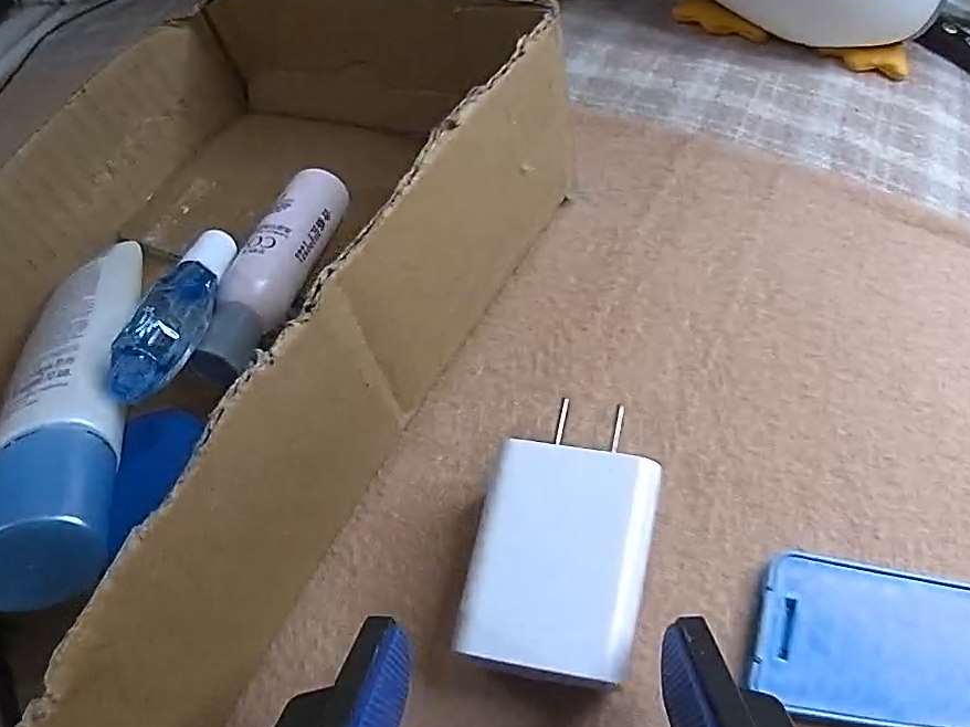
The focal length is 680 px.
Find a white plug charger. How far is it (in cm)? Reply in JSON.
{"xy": [557, 576], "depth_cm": 13.0}
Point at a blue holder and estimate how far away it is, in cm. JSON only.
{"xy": [857, 645], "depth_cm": 13.3}
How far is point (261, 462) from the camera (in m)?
0.12
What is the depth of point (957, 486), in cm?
15.0
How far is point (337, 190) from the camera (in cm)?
18.3
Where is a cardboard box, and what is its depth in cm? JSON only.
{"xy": [428, 96], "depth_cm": 20.2}
